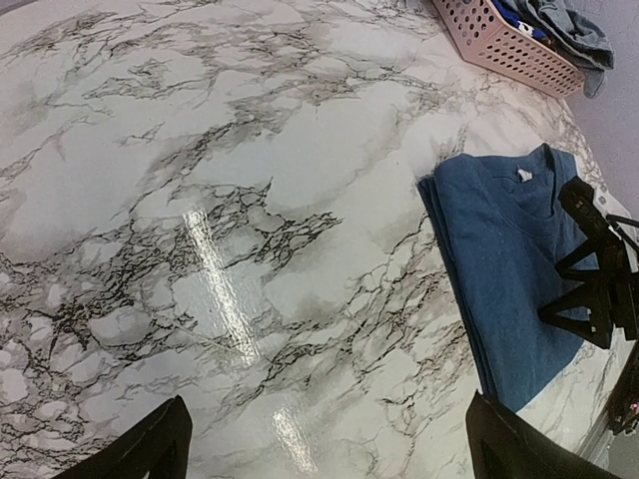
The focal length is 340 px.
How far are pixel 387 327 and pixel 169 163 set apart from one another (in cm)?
19.2

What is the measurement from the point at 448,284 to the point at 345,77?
0.671 ft

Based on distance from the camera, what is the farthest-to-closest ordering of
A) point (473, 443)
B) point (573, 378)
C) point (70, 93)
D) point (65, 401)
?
1. point (573, 378)
2. point (70, 93)
3. point (65, 401)
4. point (473, 443)

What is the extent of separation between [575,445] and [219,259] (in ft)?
1.52

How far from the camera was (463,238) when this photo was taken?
10.59 inches

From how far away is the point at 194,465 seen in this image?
16.8 cm

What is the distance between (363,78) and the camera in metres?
0.29

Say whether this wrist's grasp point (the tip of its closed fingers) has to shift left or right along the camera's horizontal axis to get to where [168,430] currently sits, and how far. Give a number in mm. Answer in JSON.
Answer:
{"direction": "left", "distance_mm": 46}

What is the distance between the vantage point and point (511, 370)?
0.26m

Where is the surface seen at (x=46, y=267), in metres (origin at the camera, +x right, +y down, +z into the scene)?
(-0.176, 0.014, 0.162)

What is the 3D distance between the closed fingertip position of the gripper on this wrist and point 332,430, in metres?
0.13

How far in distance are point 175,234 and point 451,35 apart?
41.5 cm

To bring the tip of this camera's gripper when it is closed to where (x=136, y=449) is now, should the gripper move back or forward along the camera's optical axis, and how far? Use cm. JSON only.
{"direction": "back", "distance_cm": 3.0}

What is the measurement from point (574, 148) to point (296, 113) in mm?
479

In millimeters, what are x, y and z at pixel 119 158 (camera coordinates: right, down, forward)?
(-140, -60, 194)

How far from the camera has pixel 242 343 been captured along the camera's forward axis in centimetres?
19.9

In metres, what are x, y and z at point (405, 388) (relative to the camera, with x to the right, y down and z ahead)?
(0.059, 0.106, 0.231)

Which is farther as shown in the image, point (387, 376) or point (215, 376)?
point (387, 376)

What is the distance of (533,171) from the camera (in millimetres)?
335

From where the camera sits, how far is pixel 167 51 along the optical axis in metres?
0.22

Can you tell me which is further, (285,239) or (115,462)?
(285,239)

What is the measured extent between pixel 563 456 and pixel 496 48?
436 millimetres

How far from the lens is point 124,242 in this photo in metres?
0.18

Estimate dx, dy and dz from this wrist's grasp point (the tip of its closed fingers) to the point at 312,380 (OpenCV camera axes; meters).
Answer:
(-0.010, 0.035, 0.115)

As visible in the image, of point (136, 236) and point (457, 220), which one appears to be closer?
point (136, 236)

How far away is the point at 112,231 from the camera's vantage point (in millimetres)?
184

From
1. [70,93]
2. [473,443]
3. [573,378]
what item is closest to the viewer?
[473,443]
